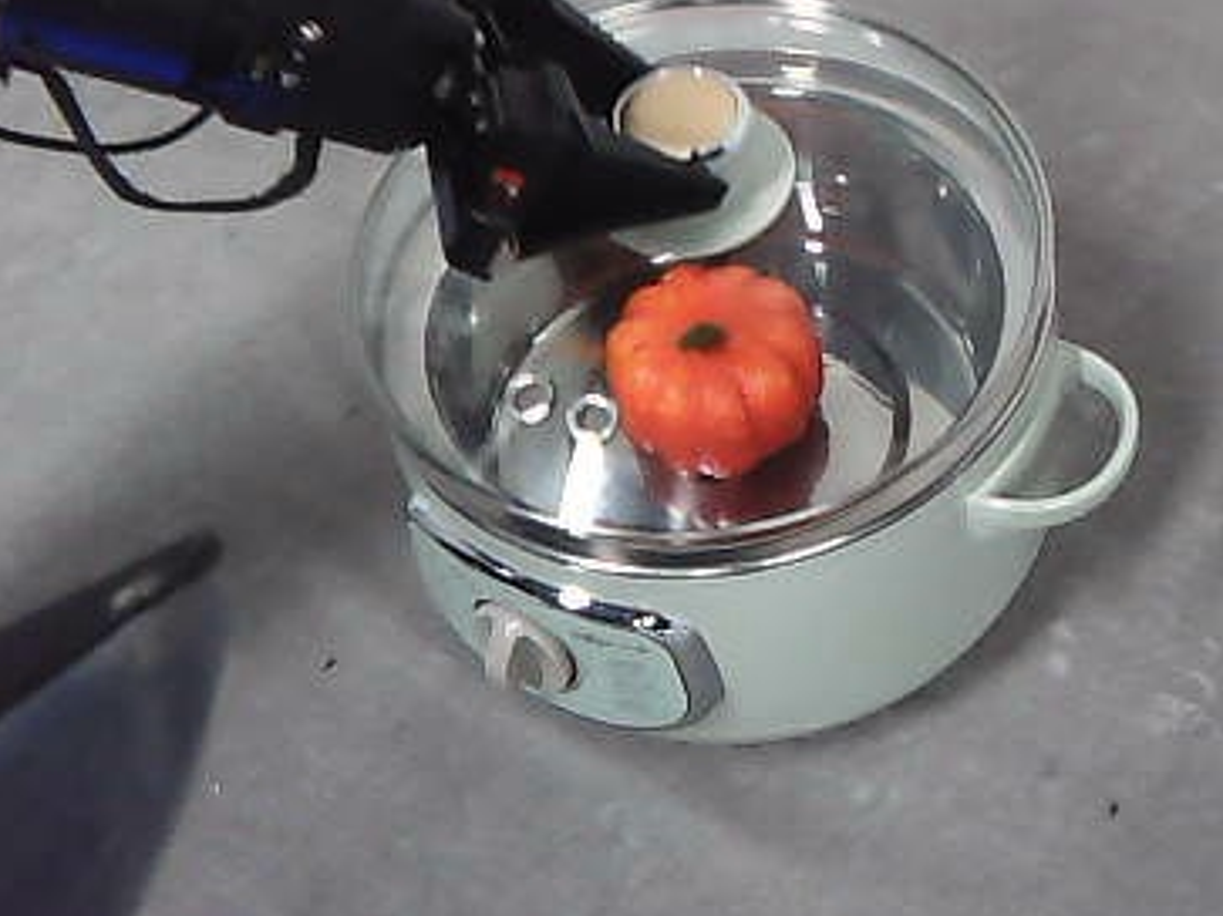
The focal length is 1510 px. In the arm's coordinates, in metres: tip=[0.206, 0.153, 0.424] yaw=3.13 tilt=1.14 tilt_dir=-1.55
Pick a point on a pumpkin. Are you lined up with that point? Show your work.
Pumpkin: at (712, 368)
Going straight down, the gripper lands: below the image
Gap right in the image ~ -0.037 m
Gap up in the image ~ 0.276 m
Image right, in the arm's axes = (cos(yaw), sin(yaw)) = (cos(3.13), sin(3.13)) = (-1.000, 0.012)
Image up, in the arm's axes = (-sin(yaw), cos(yaw)) = (-0.012, -1.000)
Move = gap right * image right + gap up * image up = -0.037 * (-1.000, 0.012) + 0.276 * (-0.012, -1.000) = (0.034, -0.276) m
Goal = tip + move = (0.206, 0.153) + (0.034, -0.276) = (0.240, -0.123) m
Distance to move = sqrt(0.034**2 + (-0.276)**2) = 0.278 m
Lined up (within 0.02 m)? 0.278 >= 0.02, so no
